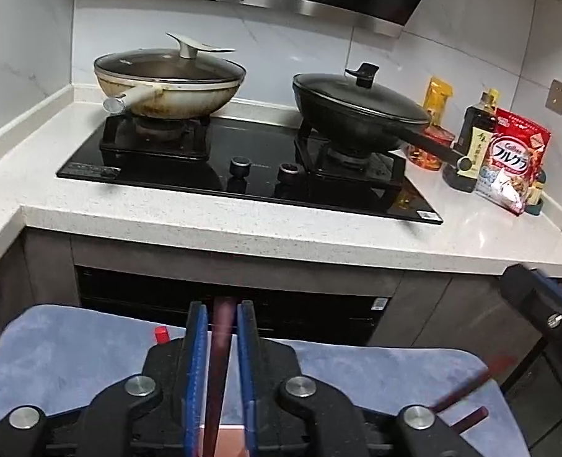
measured depth of the spot at (x=270, y=22) (cm) = 93.0
distance from camera to the spot at (x=46, y=381) (cm) = 33.7
distance camera to the spot at (x=465, y=11) (cm) = 95.4
the spot at (x=377, y=366) camera distance (cm) = 48.5
